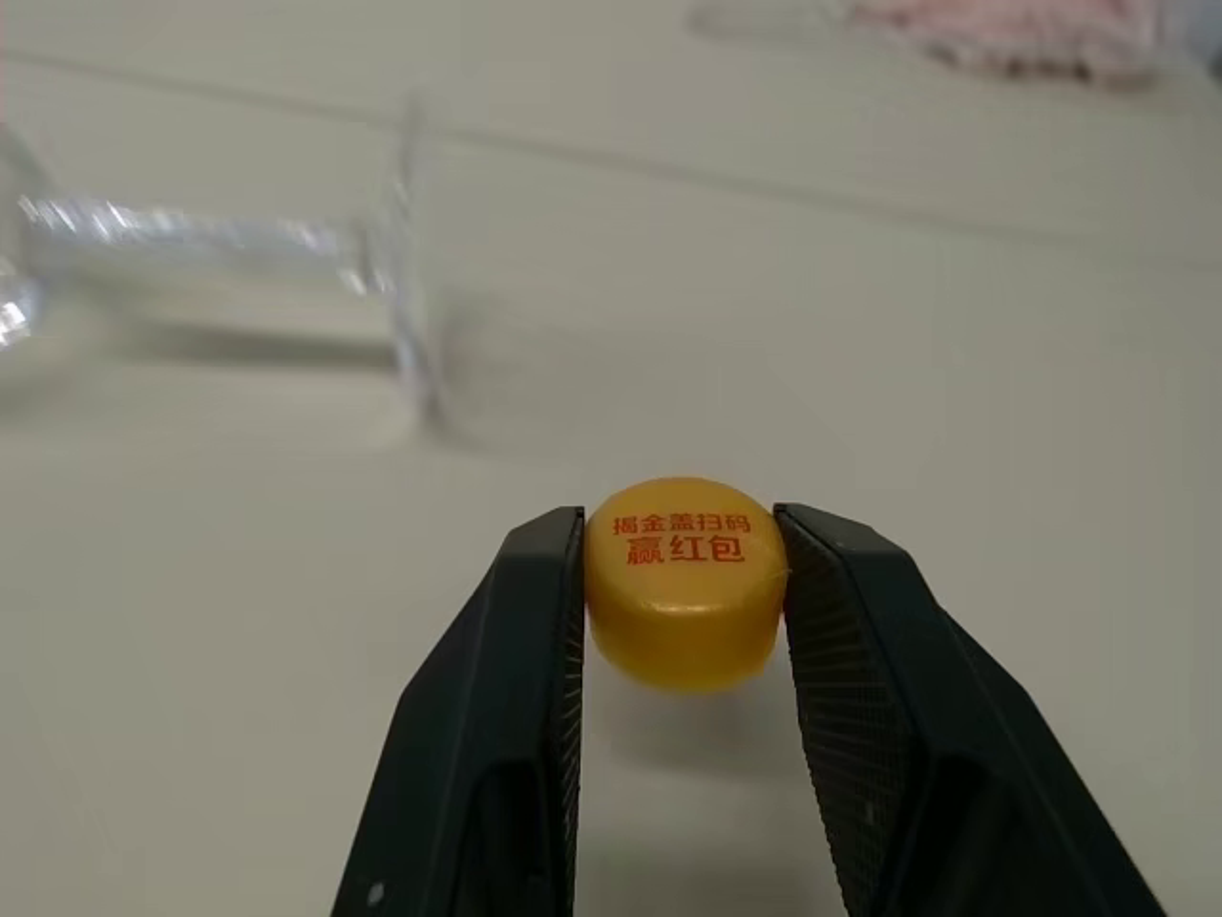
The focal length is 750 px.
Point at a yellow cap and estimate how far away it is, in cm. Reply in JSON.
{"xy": [688, 606], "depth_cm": 8.2}
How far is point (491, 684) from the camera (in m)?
0.065
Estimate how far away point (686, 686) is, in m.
0.089
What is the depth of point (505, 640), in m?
0.069
